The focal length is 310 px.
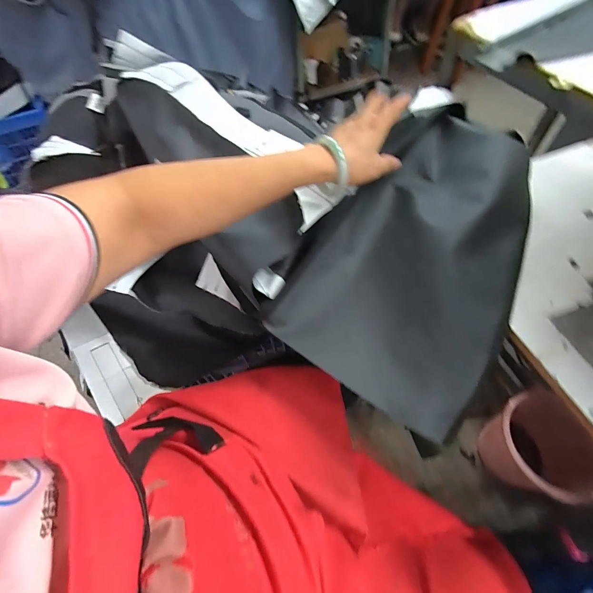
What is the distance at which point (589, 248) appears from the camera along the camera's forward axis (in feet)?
1.39

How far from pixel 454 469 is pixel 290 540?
755mm

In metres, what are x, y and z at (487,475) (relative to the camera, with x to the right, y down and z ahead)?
(0.507, 0.474, 0.835)

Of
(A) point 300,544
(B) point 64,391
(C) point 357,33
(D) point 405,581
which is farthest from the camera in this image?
(C) point 357,33

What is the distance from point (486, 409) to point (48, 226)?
96.9 centimetres

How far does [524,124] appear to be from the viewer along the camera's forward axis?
43.28 inches

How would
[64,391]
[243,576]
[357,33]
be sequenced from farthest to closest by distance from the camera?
[357,33] > [243,576] > [64,391]

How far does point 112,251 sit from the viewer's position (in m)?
0.29

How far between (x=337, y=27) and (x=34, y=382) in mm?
2058

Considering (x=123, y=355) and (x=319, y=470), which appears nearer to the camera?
(x=319, y=470)

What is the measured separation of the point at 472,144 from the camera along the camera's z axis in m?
0.47

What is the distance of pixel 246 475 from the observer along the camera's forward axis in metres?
0.34

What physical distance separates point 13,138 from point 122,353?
132.0 centimetres

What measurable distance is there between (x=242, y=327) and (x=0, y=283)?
0.32 metres

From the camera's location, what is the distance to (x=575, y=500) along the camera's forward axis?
25.39 inches

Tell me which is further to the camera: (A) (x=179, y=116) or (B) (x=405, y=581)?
(A) (x=179, y=116)

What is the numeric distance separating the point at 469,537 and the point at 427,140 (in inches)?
21.53

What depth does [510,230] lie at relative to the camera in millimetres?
412

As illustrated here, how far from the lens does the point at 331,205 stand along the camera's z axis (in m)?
0.43

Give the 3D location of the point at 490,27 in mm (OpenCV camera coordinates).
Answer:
(517, -716, 839)

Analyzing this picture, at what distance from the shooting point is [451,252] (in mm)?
397

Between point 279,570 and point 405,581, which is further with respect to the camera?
point 405,581

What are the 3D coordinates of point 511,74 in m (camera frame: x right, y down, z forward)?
(0.429, -0.442, 0.627)
